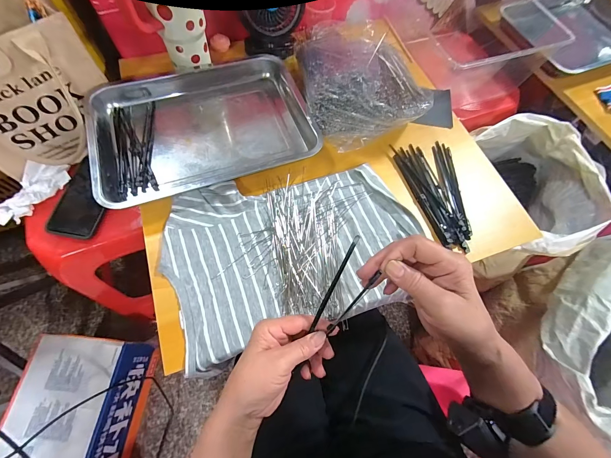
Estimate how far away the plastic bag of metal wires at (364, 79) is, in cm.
49.7
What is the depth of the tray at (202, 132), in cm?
48.2
